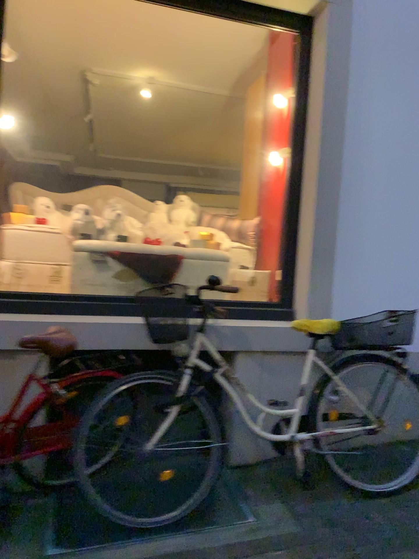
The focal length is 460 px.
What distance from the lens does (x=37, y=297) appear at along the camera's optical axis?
2.57 m

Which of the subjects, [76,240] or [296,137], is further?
[296,137]

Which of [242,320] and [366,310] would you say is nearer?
[242,320]

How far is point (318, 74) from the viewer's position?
2.78m

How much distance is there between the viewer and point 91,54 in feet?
14.4

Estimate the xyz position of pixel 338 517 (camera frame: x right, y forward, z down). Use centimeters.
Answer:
(61, 219, 116)

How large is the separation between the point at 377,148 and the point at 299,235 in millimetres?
765

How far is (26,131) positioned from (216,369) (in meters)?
1.65

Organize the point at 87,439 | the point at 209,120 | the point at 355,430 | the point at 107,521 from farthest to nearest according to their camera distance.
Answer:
the point at 209,120 → the point at 87,439 → the point at 355,430 → the point at 107,521

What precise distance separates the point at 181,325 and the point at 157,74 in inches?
59.6

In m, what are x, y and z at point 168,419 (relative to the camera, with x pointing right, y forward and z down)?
(-0.23, 2.59, 0.82)

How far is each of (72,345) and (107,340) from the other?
0.18 meters

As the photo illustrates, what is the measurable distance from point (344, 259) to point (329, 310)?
326 millimetres

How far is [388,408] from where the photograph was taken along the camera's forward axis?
253cm

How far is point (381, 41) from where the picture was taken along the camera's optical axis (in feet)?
9.50

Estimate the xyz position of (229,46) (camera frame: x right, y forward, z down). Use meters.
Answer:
(0.18, 4.17, -2.05)

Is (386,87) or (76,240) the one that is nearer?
(76,240)

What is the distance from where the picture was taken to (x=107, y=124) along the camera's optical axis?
8.75 ft

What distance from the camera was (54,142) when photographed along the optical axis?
259 cm

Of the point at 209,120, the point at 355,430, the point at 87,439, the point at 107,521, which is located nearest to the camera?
the point at 107,521

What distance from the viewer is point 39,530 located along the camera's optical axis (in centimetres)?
209

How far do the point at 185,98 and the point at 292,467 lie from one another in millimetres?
2262

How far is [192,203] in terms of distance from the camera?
284 centimetres
